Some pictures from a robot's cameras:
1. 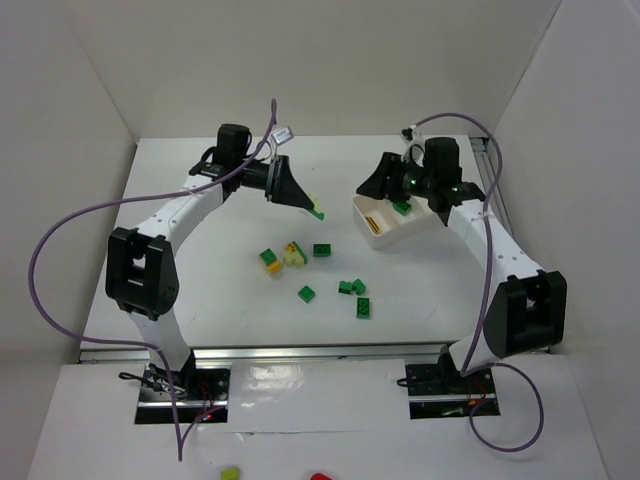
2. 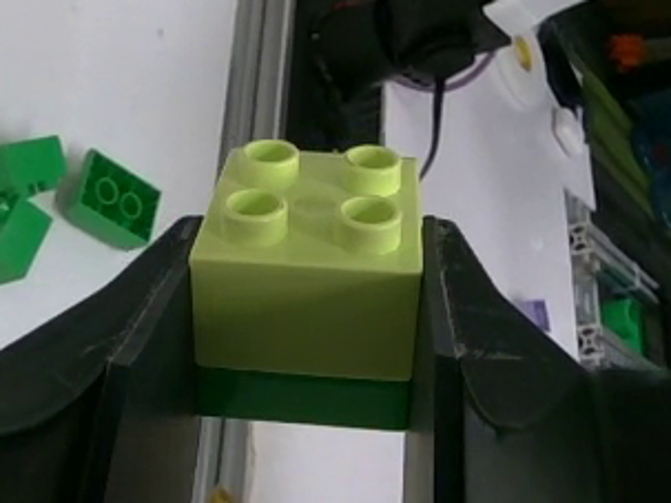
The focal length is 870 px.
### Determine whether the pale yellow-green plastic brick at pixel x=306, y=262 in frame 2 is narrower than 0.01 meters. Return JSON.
{"value": false}

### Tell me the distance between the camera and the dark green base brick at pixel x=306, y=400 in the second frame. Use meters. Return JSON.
{"value_m": 0.127}

